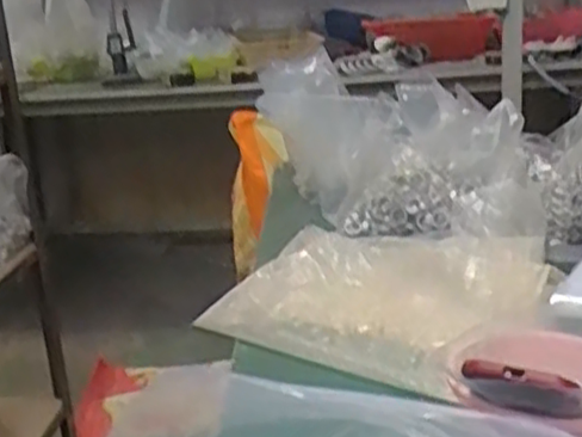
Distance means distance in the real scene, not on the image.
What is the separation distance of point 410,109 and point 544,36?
1.29 m

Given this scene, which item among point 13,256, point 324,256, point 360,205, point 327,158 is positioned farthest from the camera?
point 13,256

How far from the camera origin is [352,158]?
1279mm

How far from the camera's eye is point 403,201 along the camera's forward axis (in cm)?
114.4

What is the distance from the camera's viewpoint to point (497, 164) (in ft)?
3.63

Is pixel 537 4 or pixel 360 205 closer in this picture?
pixel 360 205

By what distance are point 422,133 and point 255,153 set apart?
0.41 meters

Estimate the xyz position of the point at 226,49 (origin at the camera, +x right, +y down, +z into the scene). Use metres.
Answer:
(-0.189, -0.490, 2.333)

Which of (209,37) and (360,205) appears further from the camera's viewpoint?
(209,37)

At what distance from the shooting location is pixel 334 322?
34.66 inches

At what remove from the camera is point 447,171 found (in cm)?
113.8

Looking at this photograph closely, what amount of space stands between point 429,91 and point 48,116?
1176mm

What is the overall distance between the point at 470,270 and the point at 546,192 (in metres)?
0.27

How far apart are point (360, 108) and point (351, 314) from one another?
54.8cm

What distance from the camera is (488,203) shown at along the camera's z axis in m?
1.00

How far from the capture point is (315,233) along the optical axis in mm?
1049

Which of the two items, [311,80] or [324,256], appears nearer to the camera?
[324,256]

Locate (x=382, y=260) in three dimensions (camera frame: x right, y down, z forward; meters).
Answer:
(0.114, 0.053, 1.009)

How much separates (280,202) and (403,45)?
48.07 inches

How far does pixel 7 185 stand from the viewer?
1430mm

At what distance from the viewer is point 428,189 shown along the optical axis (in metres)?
1.13

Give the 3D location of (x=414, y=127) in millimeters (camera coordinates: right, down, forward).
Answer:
(199, -147, 1307)

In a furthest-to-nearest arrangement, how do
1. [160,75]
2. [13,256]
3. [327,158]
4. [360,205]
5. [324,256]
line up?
[160,75], [13,256], [327,158], [360,205], [324,256]
